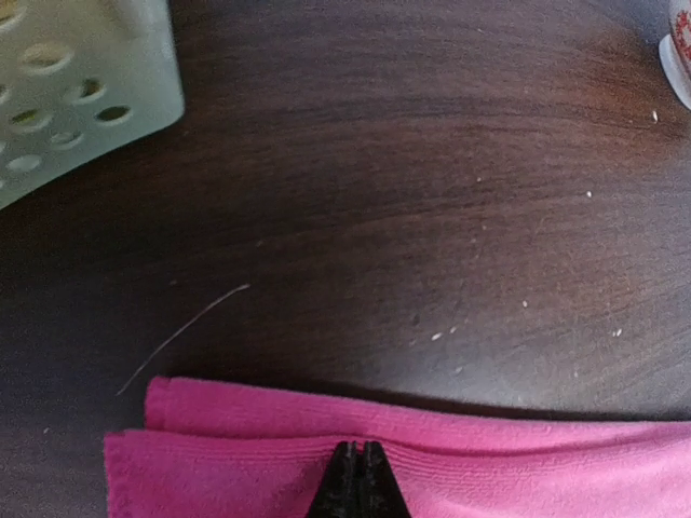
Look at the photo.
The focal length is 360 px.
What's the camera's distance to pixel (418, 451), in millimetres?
97 mm

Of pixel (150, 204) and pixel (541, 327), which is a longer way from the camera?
pixel (541, 327)

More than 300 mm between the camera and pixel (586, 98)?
no

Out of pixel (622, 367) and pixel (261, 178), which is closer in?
pixel (261, 178)

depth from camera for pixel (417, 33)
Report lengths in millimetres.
105 mm

